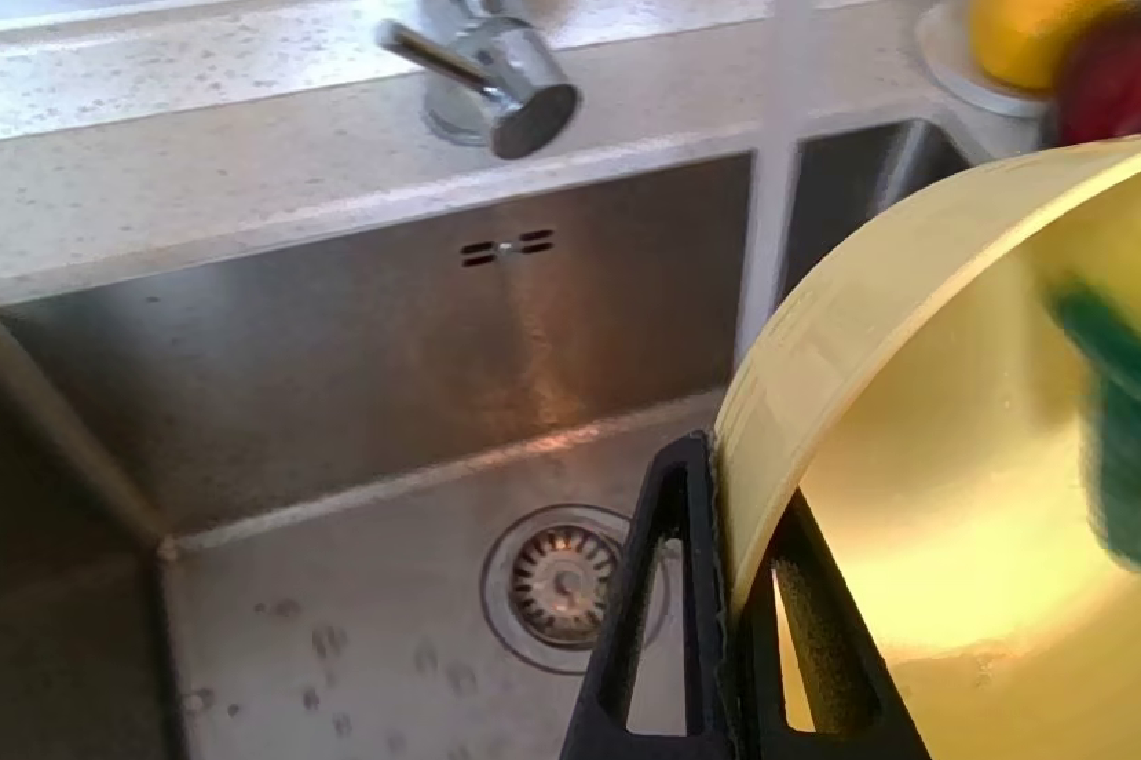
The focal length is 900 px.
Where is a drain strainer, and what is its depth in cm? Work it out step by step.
Position in the image: (559, 547)
Opposite edges: (526, 660), (567, 505)
Size in pixels = √((567 - 526)² + (660 - 505)²) = 160 px
Real size ≈ 10.0 cm
Depth = focal length × real size / size in pixels = 900 × 10.0 / 160 = 56.2 cm
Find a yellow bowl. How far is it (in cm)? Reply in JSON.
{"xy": [1127, 733], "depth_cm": 17.3}
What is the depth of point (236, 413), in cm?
46.7
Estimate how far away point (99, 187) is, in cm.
39.6
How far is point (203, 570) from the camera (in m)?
0.521
